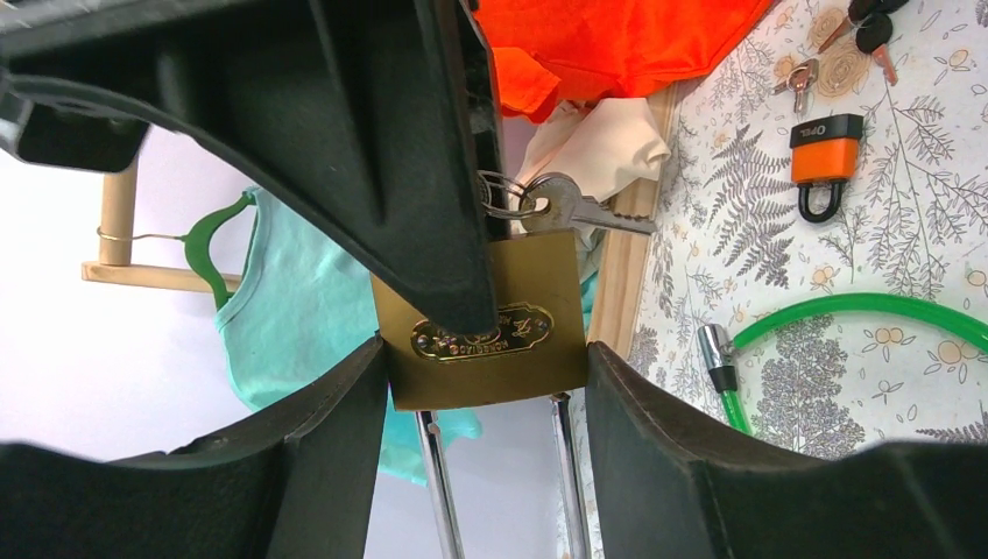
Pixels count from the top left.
Operator: in the image, relative to the key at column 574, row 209, is the small orange padlock at column 825, row 139 left or right?
Robot: Right.
Operator: Relative to the key, is the small orange padlock at column 825, row 139 closer to or farther from the camera?
Robot: Farther.
Operator: If the robot picked up the small orange padlock at column 825, row 139 and carried it to the brass padlock at column 454, row 372, would that object end up farther from the camera or closer to it than where it started?
Robot: Closer.
Operator: On the image's horizontal axis, does the small orange padlock at column 825, row 139 fall left or right of the brass padlock at column 454, row 372?
Robot: Right.
Operator: Which vertical direction in the image is the brass padlock at column 454, row 372 from the small orange padlock at column 825, row 139? Answer up or down.
Robot: Down.
